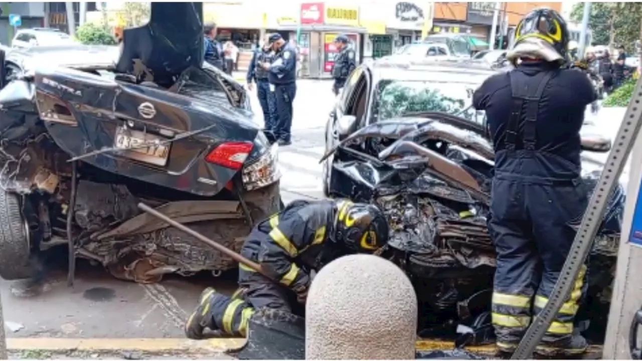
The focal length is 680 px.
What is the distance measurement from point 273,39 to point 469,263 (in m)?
7.00

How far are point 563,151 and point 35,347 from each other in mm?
2827

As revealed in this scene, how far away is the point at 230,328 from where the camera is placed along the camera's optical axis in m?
3.73

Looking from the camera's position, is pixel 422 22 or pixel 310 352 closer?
pixel 310 352

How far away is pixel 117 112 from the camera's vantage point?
409cm

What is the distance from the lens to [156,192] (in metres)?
4.51

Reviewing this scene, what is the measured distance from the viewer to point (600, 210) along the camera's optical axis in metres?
2.35

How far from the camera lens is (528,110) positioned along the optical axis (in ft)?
10.5

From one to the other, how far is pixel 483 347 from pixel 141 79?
2915 mm

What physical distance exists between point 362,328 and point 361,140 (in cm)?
264

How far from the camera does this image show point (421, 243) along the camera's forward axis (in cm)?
355

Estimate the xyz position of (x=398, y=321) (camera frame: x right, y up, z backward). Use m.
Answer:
(0.26, -0.46, -2.24)

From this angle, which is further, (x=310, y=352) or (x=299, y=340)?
(x=299, y=340)

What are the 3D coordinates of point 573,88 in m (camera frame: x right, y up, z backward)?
(1.16, 0.43, -3.15)

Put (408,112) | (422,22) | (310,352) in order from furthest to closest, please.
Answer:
(422,22) → (408,112) → (310,352)

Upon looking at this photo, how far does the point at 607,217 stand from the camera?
3.44 meters

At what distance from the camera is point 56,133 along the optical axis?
4.08 meters

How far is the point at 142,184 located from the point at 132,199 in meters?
0.12

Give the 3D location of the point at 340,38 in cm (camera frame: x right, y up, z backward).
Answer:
(35, 260, -1248)

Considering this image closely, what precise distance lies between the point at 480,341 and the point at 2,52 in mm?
4303

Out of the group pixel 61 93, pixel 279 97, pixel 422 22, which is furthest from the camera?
pixel 422 22

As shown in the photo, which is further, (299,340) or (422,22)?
(422,22)

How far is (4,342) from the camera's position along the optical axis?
7.04 feet
